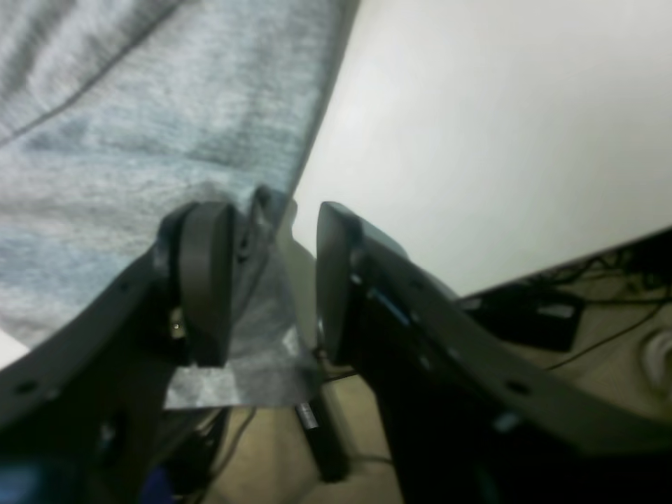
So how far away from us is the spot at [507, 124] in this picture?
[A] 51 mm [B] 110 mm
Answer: B
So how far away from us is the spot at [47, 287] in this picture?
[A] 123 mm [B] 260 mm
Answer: A
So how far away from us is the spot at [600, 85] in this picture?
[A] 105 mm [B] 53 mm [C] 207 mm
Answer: A
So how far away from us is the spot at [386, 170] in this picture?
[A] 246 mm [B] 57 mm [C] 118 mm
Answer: C
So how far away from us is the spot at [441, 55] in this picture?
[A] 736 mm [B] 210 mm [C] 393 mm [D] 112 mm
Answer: D
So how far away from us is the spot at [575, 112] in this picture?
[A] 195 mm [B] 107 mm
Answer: B
